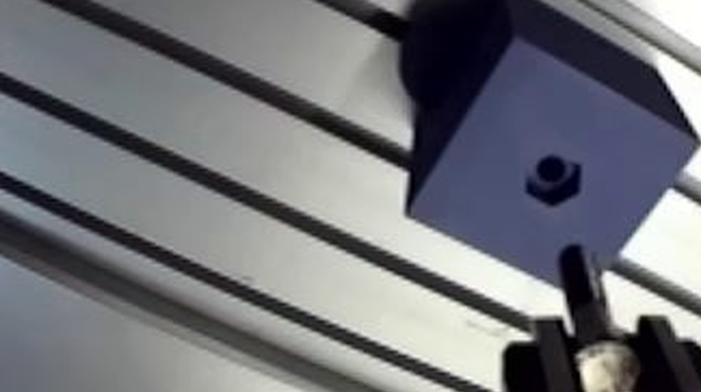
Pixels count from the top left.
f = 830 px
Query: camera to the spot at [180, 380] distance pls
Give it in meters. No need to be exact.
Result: 0.41 m
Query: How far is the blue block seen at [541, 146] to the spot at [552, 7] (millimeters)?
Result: 76 mm
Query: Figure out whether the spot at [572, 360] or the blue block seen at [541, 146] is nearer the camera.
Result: The spot at [572, 360]
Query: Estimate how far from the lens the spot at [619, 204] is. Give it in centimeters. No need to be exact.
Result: 27 cm
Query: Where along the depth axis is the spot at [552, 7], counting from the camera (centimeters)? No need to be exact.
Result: 31 cm
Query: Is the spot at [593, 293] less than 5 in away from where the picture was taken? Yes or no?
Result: No
